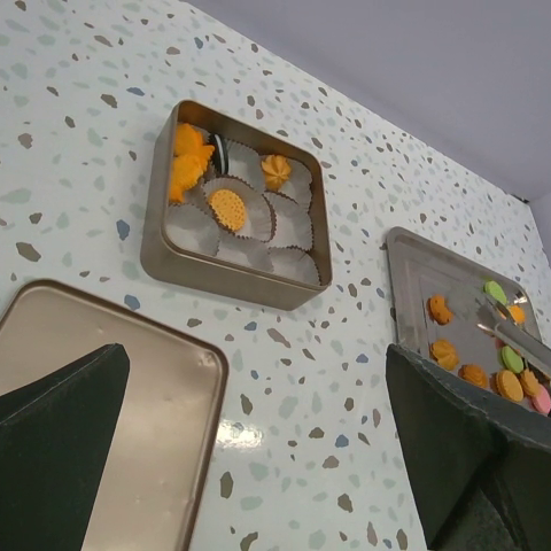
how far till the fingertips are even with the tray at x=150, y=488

2.6 centimetres

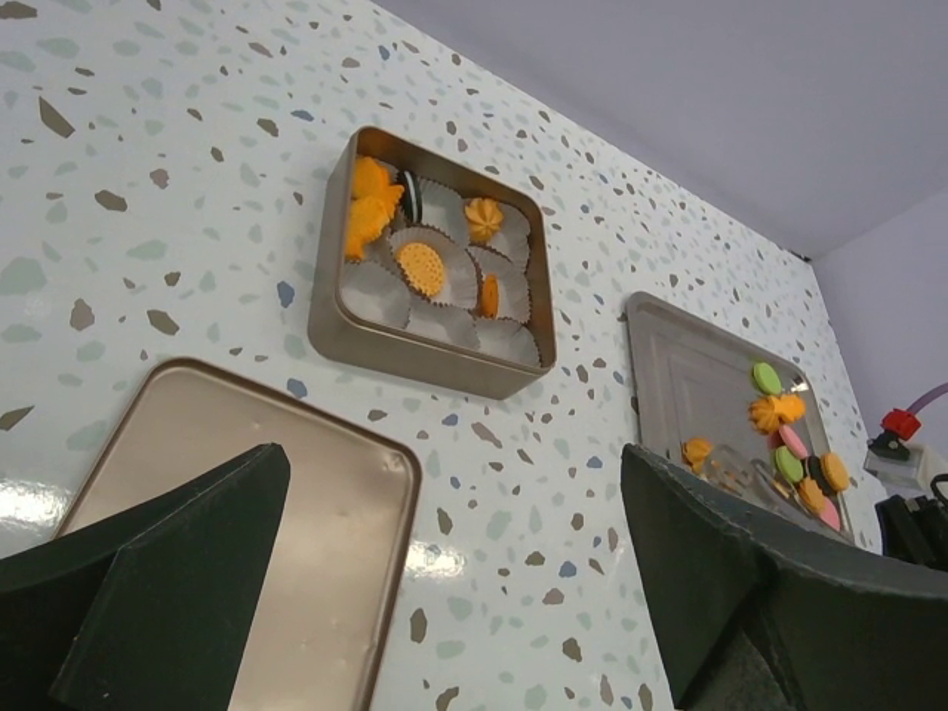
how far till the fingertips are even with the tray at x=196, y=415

12.6 centimetres

